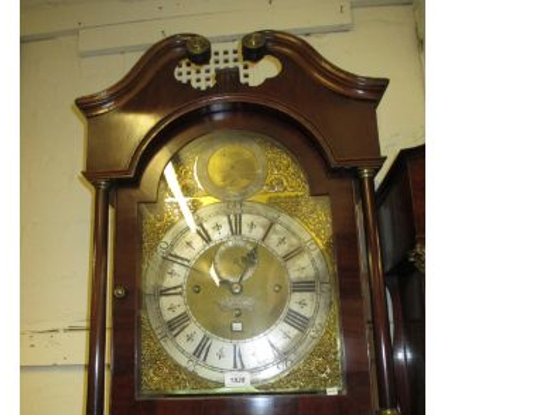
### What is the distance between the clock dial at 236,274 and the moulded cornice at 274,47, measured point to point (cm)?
Looks like 36.6 cm.

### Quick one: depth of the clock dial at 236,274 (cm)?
81.9 cm or so.

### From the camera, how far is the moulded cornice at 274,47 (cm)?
Its depth is about 83.3 cm.

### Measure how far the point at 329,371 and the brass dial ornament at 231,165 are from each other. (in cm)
My estimate is 35.8 cm.

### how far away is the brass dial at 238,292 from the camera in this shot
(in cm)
Around 81.2 cm.

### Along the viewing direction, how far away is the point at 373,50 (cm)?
117.1 cm.

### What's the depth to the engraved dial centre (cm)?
The camera is 81.2 cm from the engraved dial centre.

